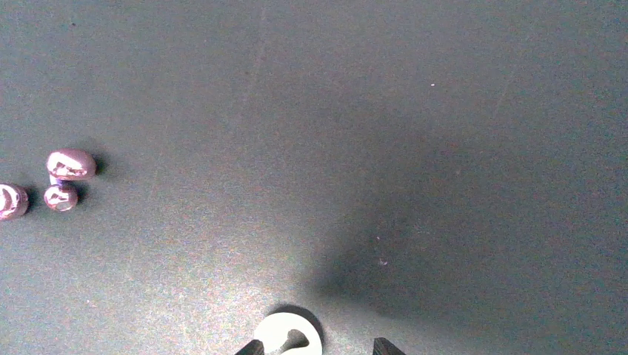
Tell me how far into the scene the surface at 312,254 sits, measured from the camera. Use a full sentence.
The camera's distance to the surface at 312,254 comes out to 0.132 meters.
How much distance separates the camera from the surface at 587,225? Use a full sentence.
The camera sees the surface at 587,225 at a depth of 0.115 meters.
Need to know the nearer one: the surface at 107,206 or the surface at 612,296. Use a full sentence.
Of the two, the surface at 107,206 and the surface at 612,296, the one nearest the camera is the surface at 612,296.
